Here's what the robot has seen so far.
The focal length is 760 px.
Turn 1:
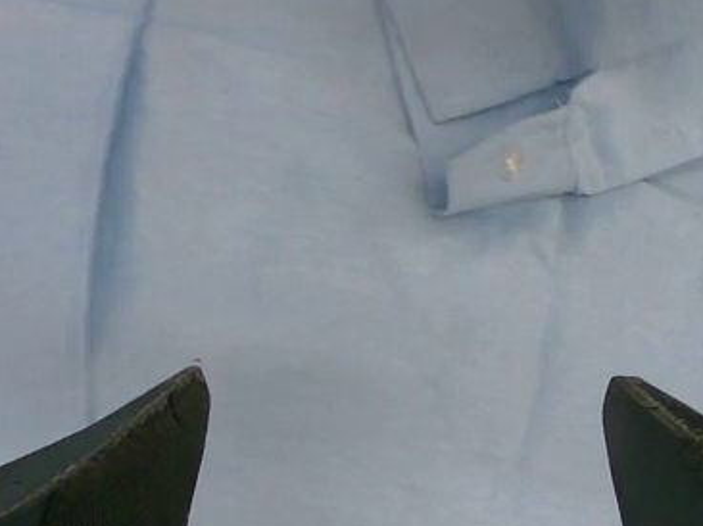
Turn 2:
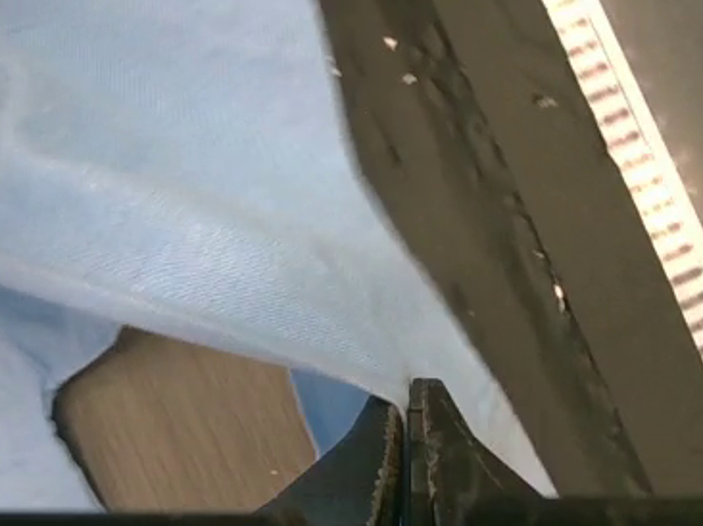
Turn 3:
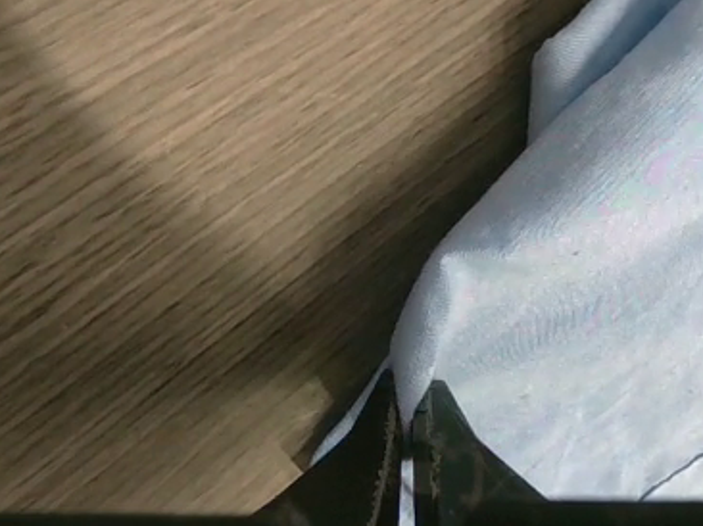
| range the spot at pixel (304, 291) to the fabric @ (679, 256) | 98 millimeters |
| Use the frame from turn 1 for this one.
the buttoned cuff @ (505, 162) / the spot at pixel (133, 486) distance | 225 millimeters |
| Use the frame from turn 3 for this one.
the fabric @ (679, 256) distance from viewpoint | 178 millimeters |
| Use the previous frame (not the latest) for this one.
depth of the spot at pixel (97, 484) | 334 millimeters |
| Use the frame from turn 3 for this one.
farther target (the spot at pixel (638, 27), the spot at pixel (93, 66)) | The spot at pixel (638, 27) |
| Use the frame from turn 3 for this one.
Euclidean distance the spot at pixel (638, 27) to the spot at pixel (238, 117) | 86 millimeters |
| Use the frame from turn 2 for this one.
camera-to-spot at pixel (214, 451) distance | 330 millimeters |
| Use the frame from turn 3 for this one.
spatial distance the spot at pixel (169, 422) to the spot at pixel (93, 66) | 60 millimeters |
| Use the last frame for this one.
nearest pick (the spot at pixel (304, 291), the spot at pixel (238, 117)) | The spot at pixel (238, 117) |
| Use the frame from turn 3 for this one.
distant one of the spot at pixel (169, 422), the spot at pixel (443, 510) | The spot at pixel (169, 422) |
